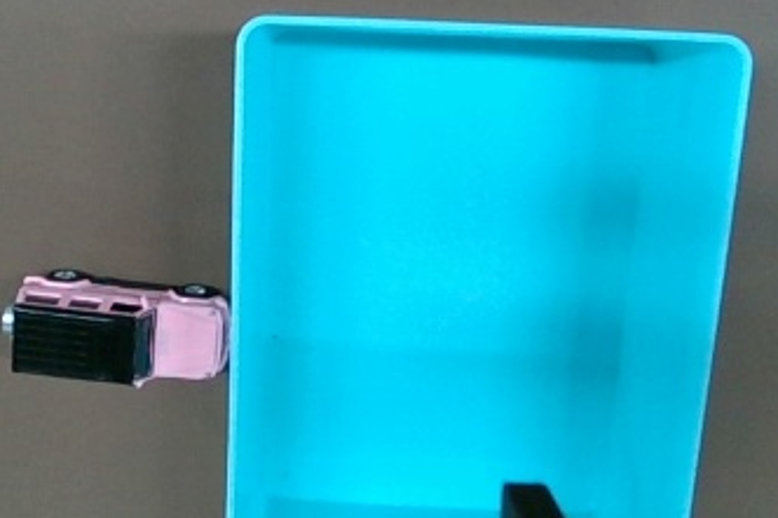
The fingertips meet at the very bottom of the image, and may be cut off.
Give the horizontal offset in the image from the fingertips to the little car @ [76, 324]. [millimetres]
113 mm left
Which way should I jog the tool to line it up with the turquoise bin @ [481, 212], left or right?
Right
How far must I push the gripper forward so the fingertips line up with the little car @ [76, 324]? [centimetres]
Approx. 33.9 cm
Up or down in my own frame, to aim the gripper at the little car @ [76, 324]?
Down
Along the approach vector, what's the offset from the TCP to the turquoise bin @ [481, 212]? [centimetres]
Approx. 37.0 cm
